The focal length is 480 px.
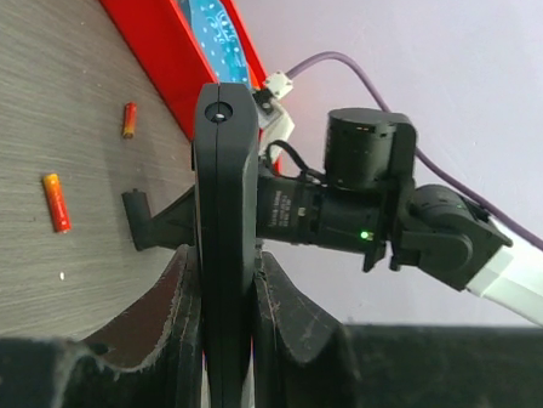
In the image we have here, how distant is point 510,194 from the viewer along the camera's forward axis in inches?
30.84

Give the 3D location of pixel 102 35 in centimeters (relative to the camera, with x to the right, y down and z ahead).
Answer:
(-17.6, -17.5, 48.3)

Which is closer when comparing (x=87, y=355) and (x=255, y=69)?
(x=87, y=355)

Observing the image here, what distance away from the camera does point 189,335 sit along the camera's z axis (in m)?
0.082

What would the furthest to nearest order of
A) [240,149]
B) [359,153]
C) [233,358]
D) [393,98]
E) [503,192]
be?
[393,98]
[503,192]
[359,153]
[233,358]
[240,149]

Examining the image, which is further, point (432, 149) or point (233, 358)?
point (432, 149)

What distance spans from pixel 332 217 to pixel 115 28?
0.326m

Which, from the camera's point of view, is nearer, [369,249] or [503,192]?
[369,249]

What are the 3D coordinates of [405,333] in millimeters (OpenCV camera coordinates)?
(10, 10, 36)

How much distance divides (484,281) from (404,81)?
52.7cm

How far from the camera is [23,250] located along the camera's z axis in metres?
0.301

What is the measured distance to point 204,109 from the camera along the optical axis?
9.9 cm

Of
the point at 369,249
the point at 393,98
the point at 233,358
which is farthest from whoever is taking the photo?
the point at 393,98

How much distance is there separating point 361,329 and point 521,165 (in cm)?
84.3

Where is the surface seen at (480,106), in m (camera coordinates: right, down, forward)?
(0.343, -0.161, 0.804)

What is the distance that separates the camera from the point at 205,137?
0.093m

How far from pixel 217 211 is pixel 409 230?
0.986ft

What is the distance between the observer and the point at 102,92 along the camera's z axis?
1.483 ft

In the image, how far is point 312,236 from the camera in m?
0.403

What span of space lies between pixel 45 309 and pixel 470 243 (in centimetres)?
31.4

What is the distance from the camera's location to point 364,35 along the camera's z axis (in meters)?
0.863

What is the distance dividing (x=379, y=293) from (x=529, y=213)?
265 mm

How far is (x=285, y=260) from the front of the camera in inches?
33.90
